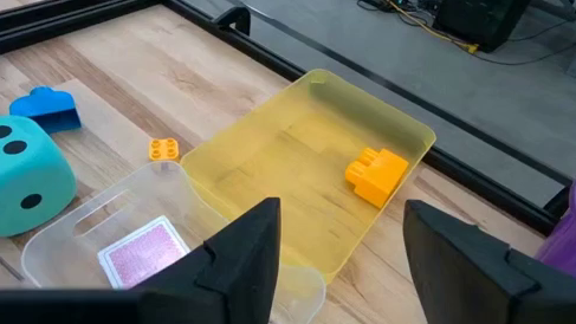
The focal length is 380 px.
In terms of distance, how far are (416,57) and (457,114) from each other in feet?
1.850

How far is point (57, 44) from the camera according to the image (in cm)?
58.7

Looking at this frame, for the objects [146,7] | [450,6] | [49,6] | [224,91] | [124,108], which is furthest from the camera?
[450,6]

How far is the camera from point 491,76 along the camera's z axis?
2405mm

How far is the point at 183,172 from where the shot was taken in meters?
0.359

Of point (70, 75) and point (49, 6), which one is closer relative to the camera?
point (70, 75)

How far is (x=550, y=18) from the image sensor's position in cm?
298.0

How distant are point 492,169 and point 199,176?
5.743 ft

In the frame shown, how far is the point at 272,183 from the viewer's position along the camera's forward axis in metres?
0.462

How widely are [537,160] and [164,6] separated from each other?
1941mm

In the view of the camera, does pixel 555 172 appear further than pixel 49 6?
Yes

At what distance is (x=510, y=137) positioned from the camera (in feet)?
6.533

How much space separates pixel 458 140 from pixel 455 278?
6.654 feet

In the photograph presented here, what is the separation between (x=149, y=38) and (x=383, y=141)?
41.2cm

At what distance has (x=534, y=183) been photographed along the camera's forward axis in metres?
1.767

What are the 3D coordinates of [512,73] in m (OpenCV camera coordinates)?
(1.508, -0.590, 2.467)

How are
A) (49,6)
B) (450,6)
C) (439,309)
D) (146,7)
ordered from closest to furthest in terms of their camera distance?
(439,309) < (49,6) < (146,7) < (450,6)

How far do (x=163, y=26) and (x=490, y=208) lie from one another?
58.3 centimetres

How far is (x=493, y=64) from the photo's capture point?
2521 mm

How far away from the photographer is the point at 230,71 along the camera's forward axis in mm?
599

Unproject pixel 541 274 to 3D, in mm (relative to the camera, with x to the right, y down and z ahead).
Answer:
(42, 19, 62)

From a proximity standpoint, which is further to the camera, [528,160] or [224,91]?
[528,160]

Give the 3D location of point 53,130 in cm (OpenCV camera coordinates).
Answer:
(-27.6, -3.7, 46.6)
